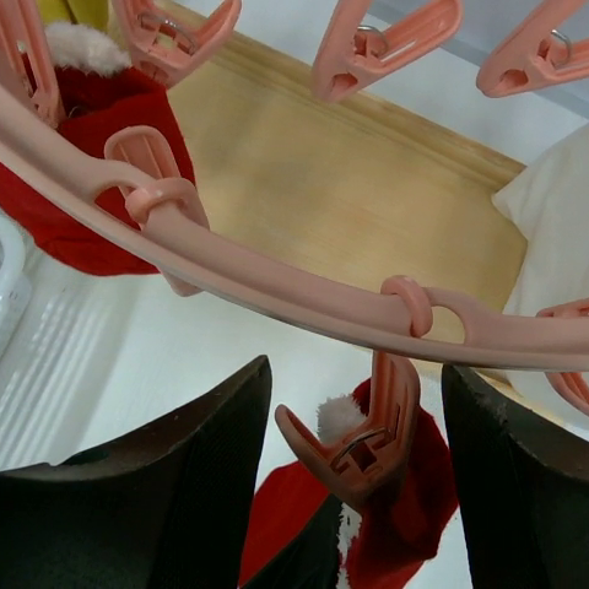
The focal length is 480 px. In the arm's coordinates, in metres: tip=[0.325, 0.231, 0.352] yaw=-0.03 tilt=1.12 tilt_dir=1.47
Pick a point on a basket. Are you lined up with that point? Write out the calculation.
Basket: at (5, 291)
Spot straight below the gripper: (354, 363)
Error right in the image ≈ -0.233 m
Error up in the image ≈ 0.072 m
Image right, in the arm's axes = (cos(yaw), sin(yaw)) = (cos(-0.03), sin(-0.03)) = (1.000, -0.030)
Image up, in the arm's axes = (-sin(yaw), cos(yaw)) = (0.030, 1.000)
Move = error right × image right + error up × image up = -0.233 × (1.000, -0.030) + 0.072 × (0.030, 1.000) = (-0.231, 0.079) m
New position = tip + move = (0.325, 0.231) + (-0.231, 0.079) = (0.094, 0.310) m
Length of the move = √((-0.231)² + 0.079²) = 0.244 m
Lined up (within 0.02 m)? 0.244 ≥ 0.02, so no
